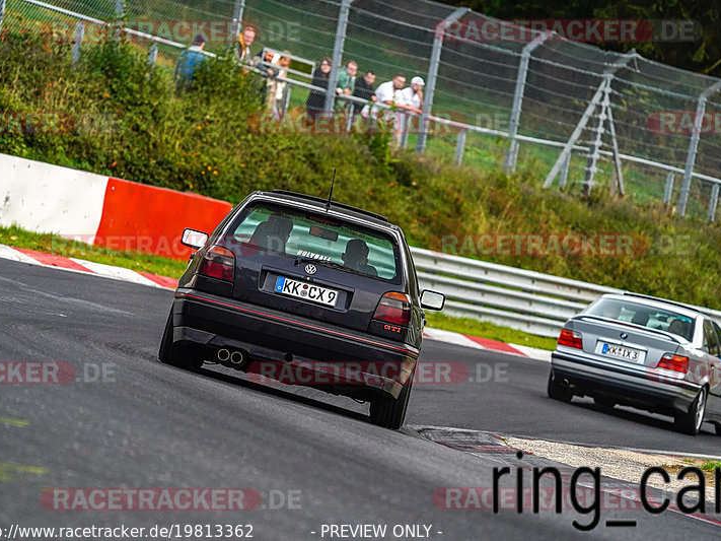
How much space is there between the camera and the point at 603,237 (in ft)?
80.7

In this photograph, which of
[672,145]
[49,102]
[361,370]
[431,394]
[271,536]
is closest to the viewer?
[271,536]

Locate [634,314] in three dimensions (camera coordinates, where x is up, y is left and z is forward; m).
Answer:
(-0.51, -3.20, 13.62)

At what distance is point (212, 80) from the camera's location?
21632 mm

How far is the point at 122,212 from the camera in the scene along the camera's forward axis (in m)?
15.8

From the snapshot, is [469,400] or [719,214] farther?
[719,214]

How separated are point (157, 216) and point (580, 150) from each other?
38.4 feet

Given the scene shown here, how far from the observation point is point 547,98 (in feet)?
77.0

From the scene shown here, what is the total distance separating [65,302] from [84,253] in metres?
4.68

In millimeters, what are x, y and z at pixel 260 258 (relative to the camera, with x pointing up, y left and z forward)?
(82, 672, 7846)

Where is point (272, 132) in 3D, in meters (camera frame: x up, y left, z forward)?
(2.60, 1.66, 22.09)

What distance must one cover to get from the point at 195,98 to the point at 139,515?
17305 mm

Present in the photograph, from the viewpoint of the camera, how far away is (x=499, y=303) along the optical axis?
19658 millimetres

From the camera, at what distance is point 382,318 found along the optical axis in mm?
7788

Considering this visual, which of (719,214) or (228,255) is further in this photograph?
(719,214)

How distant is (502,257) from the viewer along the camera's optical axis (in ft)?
74.9

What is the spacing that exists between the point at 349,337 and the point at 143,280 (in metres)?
7.51

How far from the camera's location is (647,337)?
12888 mm

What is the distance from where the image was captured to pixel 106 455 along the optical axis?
5160 mm

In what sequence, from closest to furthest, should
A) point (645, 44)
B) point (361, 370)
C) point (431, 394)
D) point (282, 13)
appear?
point (361, 370), point (431, 394), point (282, 13), point (645, 44)

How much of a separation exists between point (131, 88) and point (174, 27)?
1.82 metres

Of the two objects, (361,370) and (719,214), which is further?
(719,214)

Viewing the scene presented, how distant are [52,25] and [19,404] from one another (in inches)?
572
